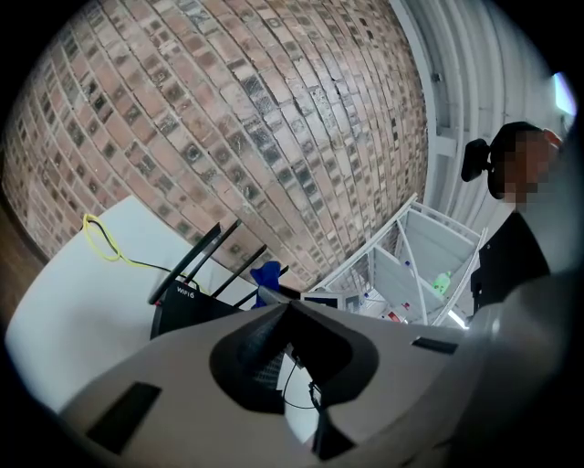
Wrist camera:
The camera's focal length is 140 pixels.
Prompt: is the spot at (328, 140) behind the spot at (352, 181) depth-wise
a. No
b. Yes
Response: a

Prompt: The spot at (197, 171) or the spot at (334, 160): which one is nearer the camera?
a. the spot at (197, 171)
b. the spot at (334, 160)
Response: a

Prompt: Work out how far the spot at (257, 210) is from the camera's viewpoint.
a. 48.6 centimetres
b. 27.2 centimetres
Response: a

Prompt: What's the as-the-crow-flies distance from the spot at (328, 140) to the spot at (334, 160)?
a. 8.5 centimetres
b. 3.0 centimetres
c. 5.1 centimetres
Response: a

